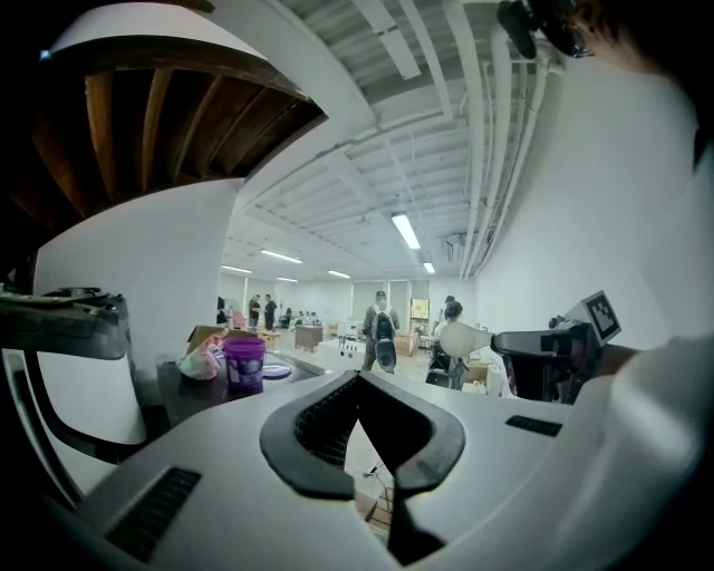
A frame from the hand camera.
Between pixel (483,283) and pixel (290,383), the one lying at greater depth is pixel (483,283).
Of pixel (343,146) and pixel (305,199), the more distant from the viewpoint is pixel (305,199).
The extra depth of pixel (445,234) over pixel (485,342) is 265 centimetres.
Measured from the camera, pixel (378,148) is 133 centimetres away.
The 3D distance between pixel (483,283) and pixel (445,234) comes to 169 centimetres.
